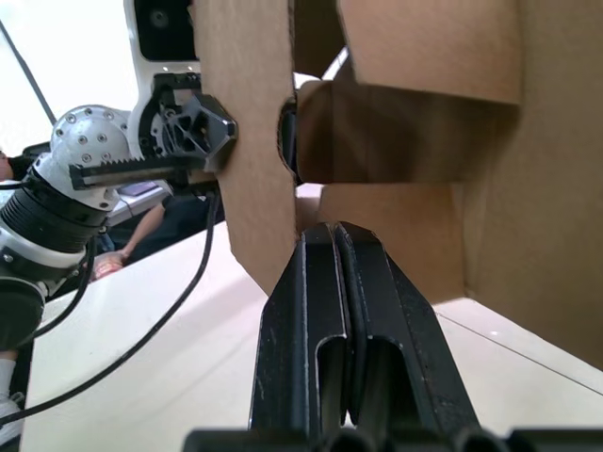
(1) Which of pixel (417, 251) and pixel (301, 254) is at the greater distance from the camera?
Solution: Looks like pixel (417, 251).
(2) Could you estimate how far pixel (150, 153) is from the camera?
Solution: Its depth is about 19 cm.
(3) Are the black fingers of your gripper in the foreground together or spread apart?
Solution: The fingers are closed together.
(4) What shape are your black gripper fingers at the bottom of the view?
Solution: Tapered, narrowing towards the tip
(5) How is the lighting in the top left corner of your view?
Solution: Very bright and washed out
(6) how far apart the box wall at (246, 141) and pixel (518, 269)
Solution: Just about 8 cm.
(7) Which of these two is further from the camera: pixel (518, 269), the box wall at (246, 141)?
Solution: The box wall at (246, 141), it's more distant.
